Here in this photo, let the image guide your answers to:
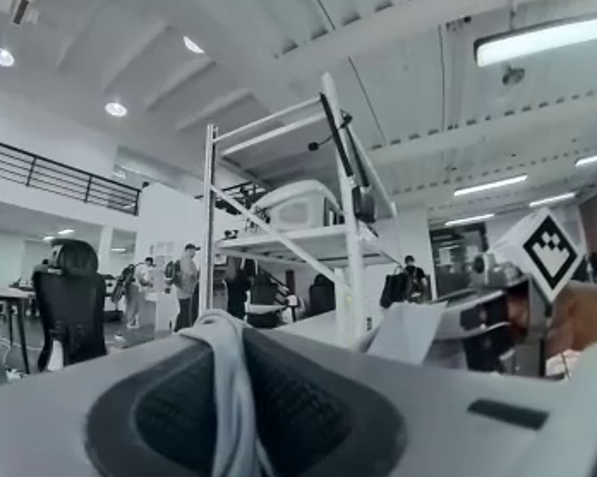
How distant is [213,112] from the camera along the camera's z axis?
22.251 feet

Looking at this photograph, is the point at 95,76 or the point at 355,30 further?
the point at 95,76

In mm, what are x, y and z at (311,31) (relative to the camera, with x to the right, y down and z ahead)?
(166, -1432, 1506)

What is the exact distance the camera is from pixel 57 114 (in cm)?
404.5

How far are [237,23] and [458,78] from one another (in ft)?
6.691

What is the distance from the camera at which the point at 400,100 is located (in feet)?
7.776

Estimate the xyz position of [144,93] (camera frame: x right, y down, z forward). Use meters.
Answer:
(-4.110, -4.004, 5.548)

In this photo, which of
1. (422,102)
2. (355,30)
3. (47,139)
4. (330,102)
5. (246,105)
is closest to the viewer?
(330,102)

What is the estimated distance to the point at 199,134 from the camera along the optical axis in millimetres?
7917

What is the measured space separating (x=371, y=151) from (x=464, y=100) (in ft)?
4.204

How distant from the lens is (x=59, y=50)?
128.61 inches

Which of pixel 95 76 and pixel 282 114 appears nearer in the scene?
pixel 282 114

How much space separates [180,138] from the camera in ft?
25.420

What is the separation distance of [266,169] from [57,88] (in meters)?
7.080

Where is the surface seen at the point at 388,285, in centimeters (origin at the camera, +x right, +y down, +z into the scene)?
(83.2, 43.9, 245.2)

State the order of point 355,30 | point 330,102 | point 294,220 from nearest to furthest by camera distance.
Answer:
1. point 330,102
2. point 294,220
3. point 355,30

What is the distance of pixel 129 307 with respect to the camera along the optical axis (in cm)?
450.6

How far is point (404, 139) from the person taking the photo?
3152 millimetres

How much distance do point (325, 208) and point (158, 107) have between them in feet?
25.082

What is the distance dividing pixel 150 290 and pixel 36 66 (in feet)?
20.689

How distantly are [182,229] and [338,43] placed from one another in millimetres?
4798

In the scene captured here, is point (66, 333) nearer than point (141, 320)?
Yes

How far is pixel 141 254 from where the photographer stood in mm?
5554
